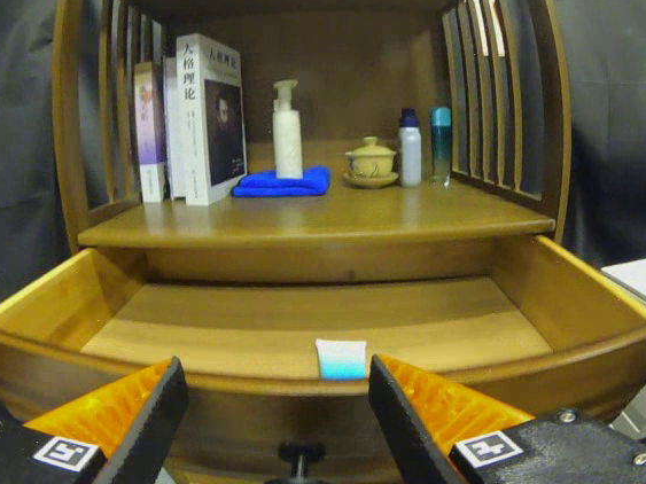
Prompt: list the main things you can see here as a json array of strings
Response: ["wooden cabinet", "open drawer", "books", "white pump bottle", "folded blue cloth", "yellow lidded cup on a saucer", "bottle with a dark cap", "teal bottle", "white and blue packet", "gripper fingers"]

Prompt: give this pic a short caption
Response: gripper in front of an open wooden drawer

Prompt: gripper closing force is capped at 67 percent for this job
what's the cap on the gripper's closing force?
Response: 67 percent

Prompt: Depth of pixel <395, 266> from the viewer? I need it in m.
Response: 0.477

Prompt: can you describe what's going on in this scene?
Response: a gripper with orange and black fingers is facing a wooden cabinet with its drawer pulled open. the shelf above holds some books, a pump bottle on a blue cloth, a lidded cup and a couple of bottles. inside the drawer there's a small white and blue item.

